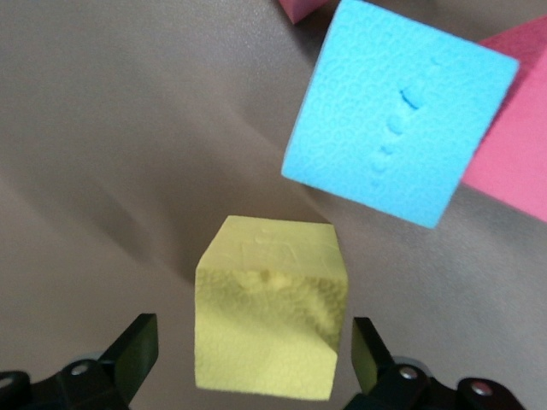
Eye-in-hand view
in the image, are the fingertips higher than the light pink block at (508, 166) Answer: No
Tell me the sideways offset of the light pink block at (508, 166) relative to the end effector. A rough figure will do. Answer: Right by 9 cm
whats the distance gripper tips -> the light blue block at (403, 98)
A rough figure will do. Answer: 12 cm
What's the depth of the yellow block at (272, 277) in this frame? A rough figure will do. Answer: 13 cm
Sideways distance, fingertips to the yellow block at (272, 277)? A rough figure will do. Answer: Right by 1 cm
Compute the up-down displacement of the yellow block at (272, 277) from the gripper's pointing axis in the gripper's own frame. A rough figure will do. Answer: Up by 4 cm
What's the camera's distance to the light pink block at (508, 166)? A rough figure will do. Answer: 11 cm
